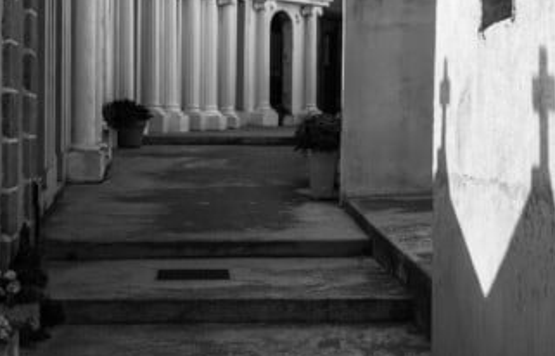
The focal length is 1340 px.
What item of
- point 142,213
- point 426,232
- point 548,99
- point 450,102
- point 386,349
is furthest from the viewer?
point 142,213

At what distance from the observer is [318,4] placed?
102 ft

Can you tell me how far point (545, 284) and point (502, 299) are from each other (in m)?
0.74

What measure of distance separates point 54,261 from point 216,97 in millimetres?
15532

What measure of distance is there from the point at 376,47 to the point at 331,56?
20.2m

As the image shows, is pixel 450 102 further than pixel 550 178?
Yes

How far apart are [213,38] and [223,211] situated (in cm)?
1294

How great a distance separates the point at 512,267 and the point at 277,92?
25.2m

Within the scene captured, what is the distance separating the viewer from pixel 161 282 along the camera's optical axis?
32.1ft

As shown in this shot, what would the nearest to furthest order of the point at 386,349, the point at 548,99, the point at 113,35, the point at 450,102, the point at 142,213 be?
1. the point at 548,99
2. the point at 450,102
3. the point at 386,349
4. the point at 142,213
5. the point at 113,35

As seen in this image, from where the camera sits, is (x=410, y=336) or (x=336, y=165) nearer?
(x=410, y=336)

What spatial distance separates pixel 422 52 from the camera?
12945 mm

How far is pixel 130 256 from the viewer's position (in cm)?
1088

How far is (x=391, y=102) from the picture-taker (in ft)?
42.5

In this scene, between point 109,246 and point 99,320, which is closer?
point 99,320

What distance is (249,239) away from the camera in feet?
36.3

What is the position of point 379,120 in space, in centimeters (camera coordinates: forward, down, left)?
(1296, -56, -99)

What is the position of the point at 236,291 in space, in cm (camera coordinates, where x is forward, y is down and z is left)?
(946, 79, 29)

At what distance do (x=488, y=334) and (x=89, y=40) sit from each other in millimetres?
10267

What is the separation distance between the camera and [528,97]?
17.5ft

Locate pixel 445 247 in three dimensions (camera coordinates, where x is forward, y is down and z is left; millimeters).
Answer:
(7157, 368, -887)

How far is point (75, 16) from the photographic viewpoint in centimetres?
1558

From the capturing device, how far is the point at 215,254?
1094 cm
